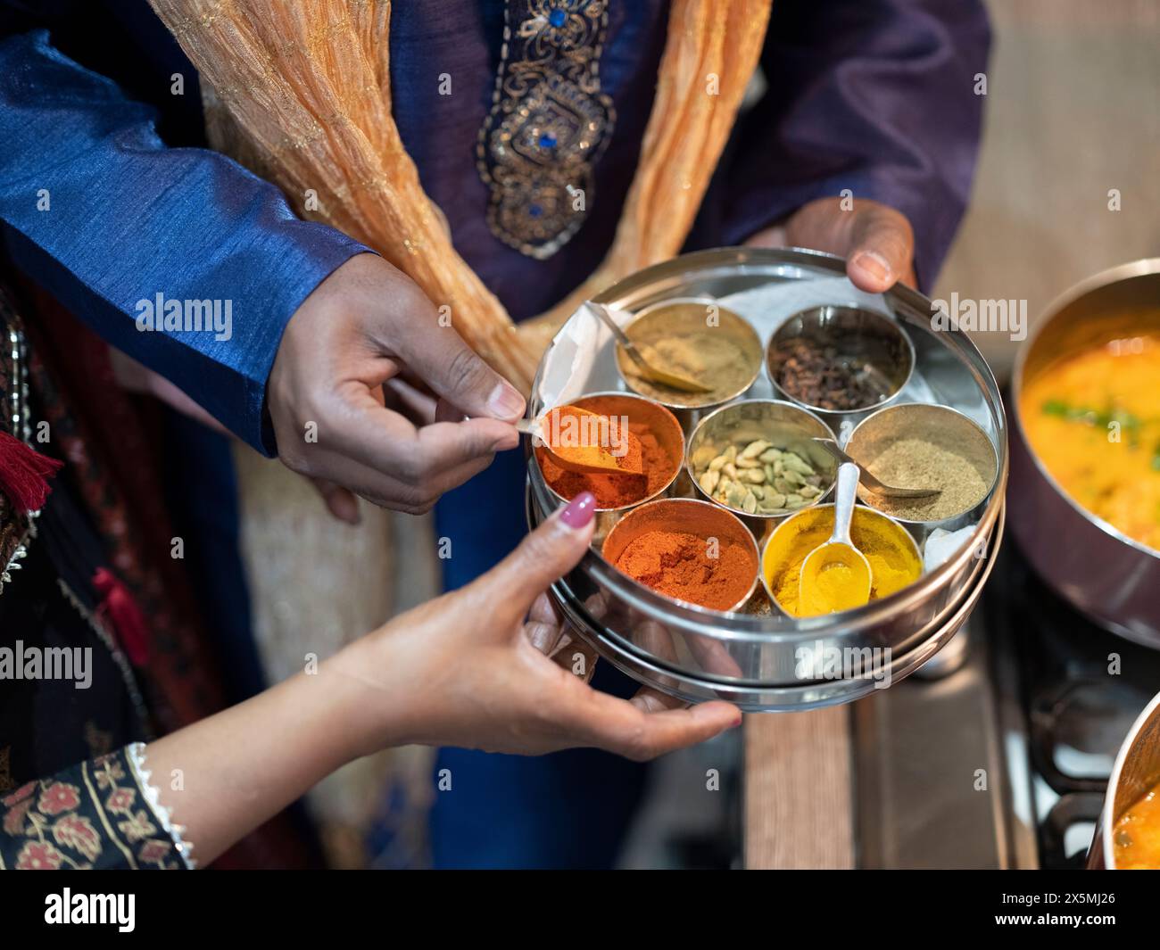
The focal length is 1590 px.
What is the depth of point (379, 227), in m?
0.667
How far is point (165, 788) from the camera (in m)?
0.596
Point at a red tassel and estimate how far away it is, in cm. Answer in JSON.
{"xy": [122, 616], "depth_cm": 76.4}
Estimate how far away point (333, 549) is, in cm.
83.5
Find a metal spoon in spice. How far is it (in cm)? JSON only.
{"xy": [836, 559], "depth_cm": 63.0}
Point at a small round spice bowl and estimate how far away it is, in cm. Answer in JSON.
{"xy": [816, 532], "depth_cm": 64.0}
